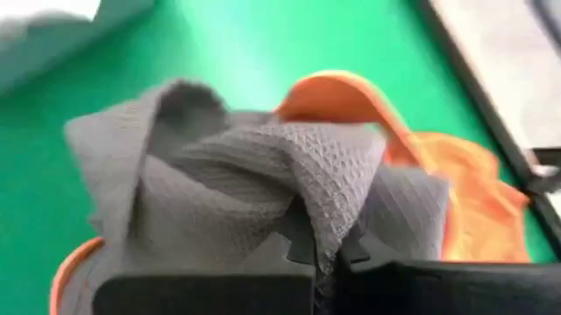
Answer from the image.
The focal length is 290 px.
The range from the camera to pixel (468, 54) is thirty-six centimetres.
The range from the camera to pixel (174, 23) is thirty centimetres.
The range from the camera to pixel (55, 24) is twenty-four centimetres.
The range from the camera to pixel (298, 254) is six centimetres.
